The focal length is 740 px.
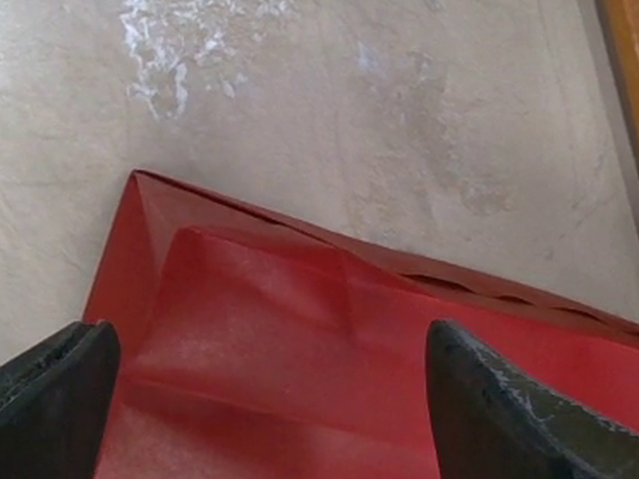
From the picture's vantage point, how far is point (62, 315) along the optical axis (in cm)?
24.1

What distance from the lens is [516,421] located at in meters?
0.093

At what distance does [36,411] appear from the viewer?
103mm

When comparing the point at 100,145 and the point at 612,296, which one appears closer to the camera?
the point at 100,145

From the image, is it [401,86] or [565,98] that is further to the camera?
[565,98]

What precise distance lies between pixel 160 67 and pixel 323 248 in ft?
0.311

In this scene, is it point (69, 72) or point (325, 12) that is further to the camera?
point (325, 12)

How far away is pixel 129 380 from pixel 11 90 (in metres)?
0.107

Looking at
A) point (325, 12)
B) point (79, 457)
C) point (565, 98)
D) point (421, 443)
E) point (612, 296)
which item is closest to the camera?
point (79, 457)

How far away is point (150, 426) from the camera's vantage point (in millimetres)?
177

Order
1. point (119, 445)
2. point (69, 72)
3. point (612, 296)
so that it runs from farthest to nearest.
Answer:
point (612, 296) → point (69, 72) → point (119, 445)

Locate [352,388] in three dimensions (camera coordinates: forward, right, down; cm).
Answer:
(18.6, 0.8, 3.7)

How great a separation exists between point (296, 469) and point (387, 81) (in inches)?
5.62

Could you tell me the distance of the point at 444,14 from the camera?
0.889 feet

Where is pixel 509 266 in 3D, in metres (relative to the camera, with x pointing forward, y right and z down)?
(0.302, 0.077, 0.011)

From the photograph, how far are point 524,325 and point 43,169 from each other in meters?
0.153

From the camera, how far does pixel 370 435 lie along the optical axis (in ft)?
0.631

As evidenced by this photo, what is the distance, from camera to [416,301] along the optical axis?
0.618 ft

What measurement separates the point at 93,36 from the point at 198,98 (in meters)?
0.038

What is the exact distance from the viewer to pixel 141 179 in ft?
0.756

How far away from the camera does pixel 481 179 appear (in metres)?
0.290

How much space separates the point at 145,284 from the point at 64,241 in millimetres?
74

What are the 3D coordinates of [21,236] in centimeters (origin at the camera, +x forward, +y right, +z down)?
(23.1, -9.4, -0.1)
